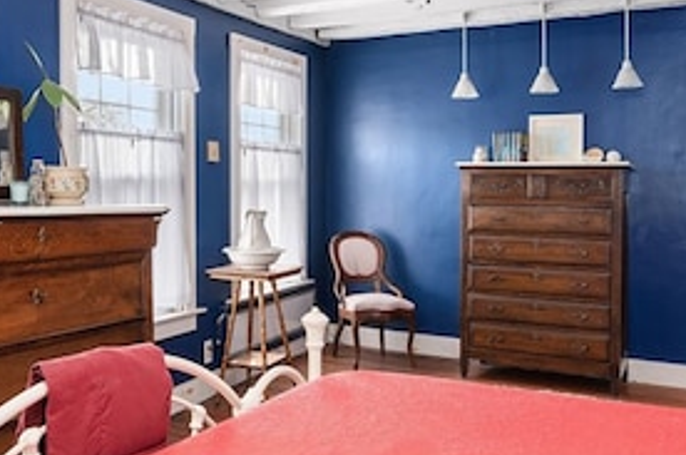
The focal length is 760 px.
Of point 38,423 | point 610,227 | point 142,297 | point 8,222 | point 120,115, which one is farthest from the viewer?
point 610,227

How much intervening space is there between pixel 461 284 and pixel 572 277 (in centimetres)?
83

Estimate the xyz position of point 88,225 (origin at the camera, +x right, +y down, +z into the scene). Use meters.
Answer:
(-0.97, -0.01, 2.84)

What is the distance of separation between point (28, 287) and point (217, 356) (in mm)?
2271

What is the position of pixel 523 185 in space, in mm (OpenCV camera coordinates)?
(1134, -275, 4914)

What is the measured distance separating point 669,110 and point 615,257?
3.87 feet

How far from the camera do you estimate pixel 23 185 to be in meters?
2.89

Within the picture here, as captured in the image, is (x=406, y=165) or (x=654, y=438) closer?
(x=654, y=438)

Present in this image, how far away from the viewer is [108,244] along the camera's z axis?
9.67ft

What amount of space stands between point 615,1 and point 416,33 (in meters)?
1.46

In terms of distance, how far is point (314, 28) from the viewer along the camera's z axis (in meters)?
5.79

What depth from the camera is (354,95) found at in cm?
609

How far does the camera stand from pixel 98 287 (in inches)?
115

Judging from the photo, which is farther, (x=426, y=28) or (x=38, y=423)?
(x=426, y=28)

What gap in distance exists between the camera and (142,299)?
3161 mm

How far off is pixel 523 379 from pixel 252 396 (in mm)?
3534

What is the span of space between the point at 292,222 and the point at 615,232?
90.0 inches

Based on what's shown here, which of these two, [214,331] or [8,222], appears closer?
[8,222]

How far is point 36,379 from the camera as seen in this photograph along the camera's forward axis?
150 cm

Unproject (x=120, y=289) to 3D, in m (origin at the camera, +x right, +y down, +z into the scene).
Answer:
(-0.90, 0.25, 3.03)

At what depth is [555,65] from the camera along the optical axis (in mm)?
5438

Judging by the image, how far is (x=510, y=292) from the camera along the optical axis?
4.99 m

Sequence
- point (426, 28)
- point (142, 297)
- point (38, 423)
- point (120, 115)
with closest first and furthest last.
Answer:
point (38, 423)
point (142, 297)
point (120, 115)
point (426, 28)
